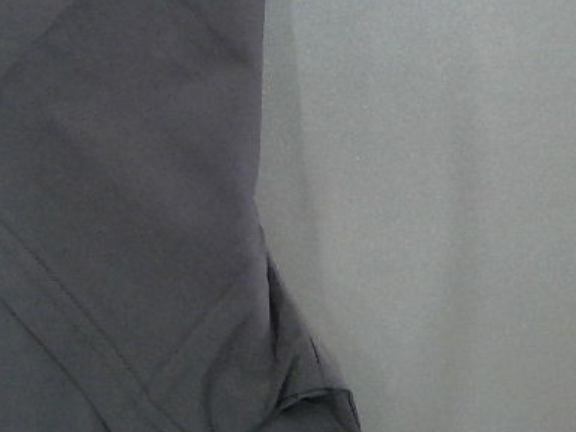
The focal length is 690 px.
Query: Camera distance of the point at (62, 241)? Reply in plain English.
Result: It's about 10.7 inches away.
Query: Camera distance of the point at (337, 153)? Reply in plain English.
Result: It's about 10.8 inches away.
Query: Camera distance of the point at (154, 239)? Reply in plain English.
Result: It's about 10.6 inches away.
